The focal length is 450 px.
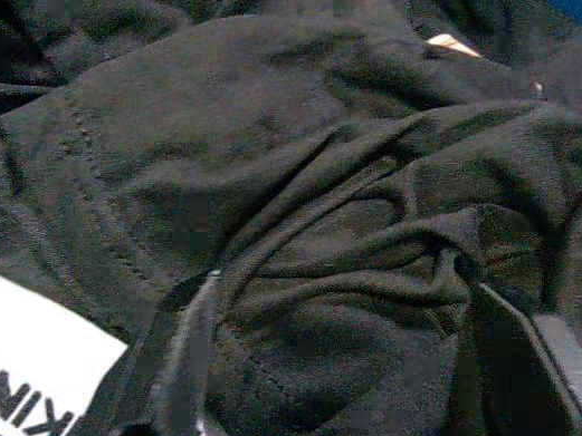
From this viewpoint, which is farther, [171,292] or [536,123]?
[536,123]

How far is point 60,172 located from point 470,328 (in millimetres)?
114

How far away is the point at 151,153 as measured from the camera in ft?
0.427

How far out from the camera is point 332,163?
0.133 m

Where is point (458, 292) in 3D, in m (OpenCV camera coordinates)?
(0.045, 0.020, 0.119)

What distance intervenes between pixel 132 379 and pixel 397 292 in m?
0.071

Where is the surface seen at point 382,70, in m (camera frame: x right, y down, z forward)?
(0.030, -0.049, 0.149)

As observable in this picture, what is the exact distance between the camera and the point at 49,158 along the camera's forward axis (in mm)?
126

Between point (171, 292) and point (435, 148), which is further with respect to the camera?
point (435, 148)

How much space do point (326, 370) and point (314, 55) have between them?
100 mm

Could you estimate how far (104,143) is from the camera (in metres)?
0.129

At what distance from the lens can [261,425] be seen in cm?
11.1

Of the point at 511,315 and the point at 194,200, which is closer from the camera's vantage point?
the point at 511,315

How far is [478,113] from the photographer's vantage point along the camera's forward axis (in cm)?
13.3

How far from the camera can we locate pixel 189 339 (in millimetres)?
82

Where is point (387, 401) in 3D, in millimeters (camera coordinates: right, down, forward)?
(22, 42, 100)

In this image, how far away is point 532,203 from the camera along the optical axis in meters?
0.129

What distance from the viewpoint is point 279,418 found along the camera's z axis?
0.110m

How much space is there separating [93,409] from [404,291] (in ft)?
0.258

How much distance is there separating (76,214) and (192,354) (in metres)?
0.061
